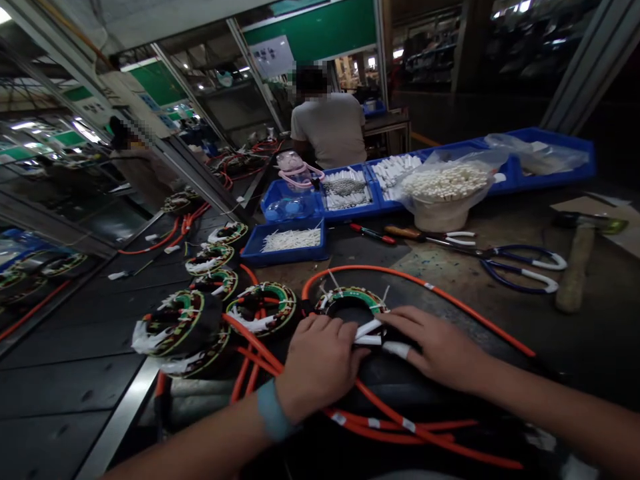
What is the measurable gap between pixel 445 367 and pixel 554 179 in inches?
23.41

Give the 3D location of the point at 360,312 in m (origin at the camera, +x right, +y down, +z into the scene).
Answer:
(0.069, 0.166, 0.357)

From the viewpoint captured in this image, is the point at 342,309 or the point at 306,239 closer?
the point at 342,309

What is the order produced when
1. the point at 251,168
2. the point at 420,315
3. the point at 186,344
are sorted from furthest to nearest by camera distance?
the point at 251,168 > the point at 186,344 > the point at 420,315

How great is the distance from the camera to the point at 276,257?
491 mm

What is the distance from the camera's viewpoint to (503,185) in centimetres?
46.3

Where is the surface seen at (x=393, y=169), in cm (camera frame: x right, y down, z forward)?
(19.8, -25.4, 55.1)

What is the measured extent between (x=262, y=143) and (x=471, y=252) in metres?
1.95

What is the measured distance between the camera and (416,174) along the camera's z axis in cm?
38.7

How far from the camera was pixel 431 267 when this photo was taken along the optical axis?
0.39m

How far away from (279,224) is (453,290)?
1.445ft

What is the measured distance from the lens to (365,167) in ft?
1.99

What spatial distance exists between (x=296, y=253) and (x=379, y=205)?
0.860ft

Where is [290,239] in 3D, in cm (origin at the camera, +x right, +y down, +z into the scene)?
(-7.6, -0.3, 55.5)

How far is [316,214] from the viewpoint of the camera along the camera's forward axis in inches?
21.31

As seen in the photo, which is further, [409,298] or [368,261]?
[368,261]

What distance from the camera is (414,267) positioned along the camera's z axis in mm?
401

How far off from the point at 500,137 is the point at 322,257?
2.129 feet

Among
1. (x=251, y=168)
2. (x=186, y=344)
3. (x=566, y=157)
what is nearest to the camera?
(x=186, y=344)

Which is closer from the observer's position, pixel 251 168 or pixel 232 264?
pixel 232 264

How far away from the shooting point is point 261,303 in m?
0.43

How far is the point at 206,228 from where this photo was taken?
2.768 ft

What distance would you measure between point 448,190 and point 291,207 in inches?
12.62
